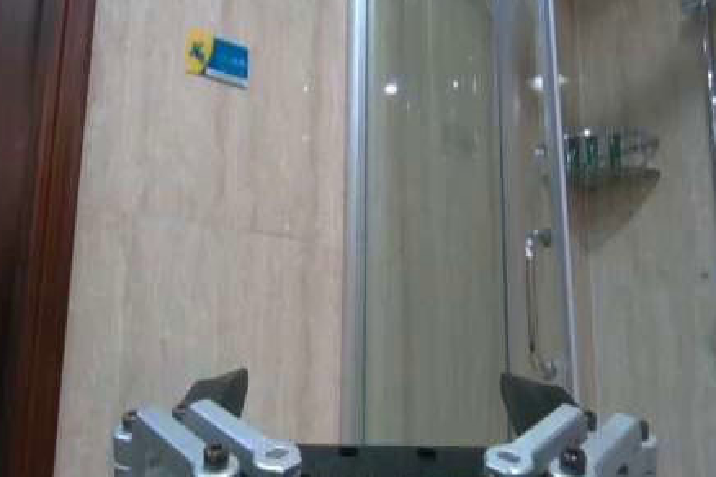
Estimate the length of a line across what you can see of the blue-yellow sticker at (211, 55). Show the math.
Actual span ≈ 11.7 cm
Edge pixels: (186, 49), (248, 65)
Span in the image = √((248 − 186)² + (65 − 49)²) = 64 px
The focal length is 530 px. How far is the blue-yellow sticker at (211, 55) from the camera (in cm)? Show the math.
Depth = focal length × actual span / span in the image = 530 × 11.7 / 64 = 96.9 cm
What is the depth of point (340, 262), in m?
1.093
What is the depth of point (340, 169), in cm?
112.5
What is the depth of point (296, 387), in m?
1.002
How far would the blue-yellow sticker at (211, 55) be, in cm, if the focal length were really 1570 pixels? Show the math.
Depth = focal length × actual span / span in the image = 1570 × 11.7 / 64 = 287.0 cm
